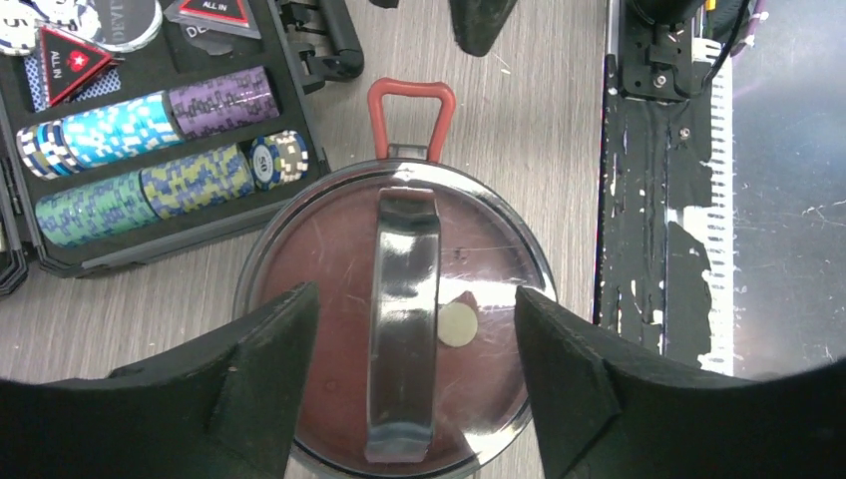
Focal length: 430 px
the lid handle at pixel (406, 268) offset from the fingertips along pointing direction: 8 mm.
